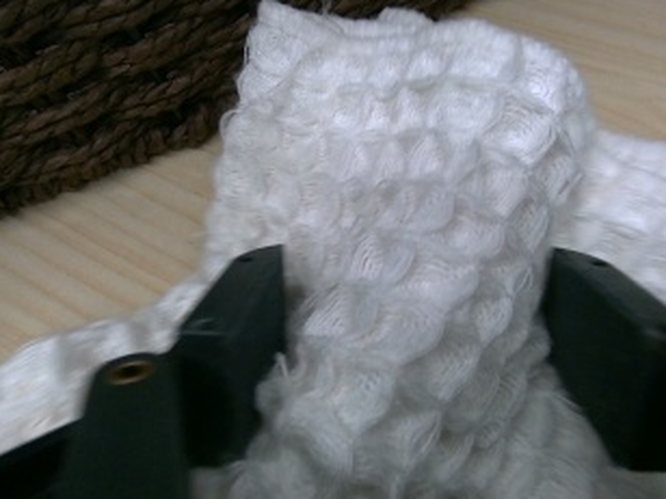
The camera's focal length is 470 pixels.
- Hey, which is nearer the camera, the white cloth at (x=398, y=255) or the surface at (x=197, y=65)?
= white cloth at (x=398, y=255)
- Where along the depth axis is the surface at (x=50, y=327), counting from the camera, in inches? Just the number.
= 4.6
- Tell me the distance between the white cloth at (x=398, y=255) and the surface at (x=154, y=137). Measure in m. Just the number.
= 0.084
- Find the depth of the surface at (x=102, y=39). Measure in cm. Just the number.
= 10.6
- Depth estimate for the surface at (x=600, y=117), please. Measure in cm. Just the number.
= 13.1
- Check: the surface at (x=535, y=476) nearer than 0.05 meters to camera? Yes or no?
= No.
